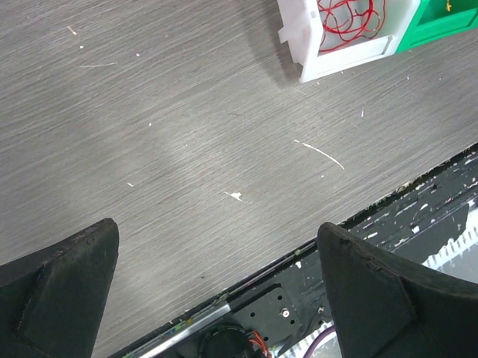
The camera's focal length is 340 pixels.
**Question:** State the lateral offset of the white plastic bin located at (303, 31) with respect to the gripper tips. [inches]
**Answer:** Right 3.3 inches.

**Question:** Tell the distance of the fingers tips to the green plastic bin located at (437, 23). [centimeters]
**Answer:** Roughly 38.9 centimeters.

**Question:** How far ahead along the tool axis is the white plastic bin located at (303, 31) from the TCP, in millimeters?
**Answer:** Roughly 248 millimeters.

